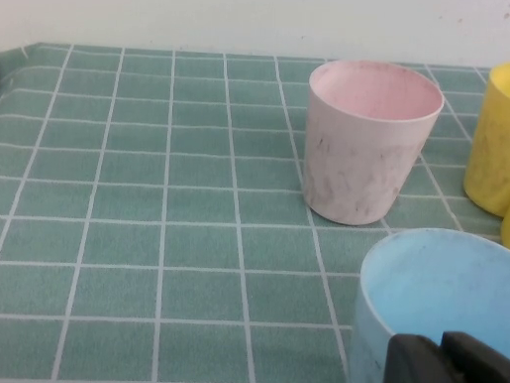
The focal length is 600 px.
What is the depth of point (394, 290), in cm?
27.1
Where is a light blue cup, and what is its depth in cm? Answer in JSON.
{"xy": [431, 282], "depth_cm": 27.3}
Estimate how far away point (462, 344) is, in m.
0.107
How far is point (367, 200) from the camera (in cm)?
38.1
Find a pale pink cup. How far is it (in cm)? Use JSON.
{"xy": [371, 156], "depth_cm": 35.4}
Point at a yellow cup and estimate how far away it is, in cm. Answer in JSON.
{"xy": [492, 176], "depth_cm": 41.0}
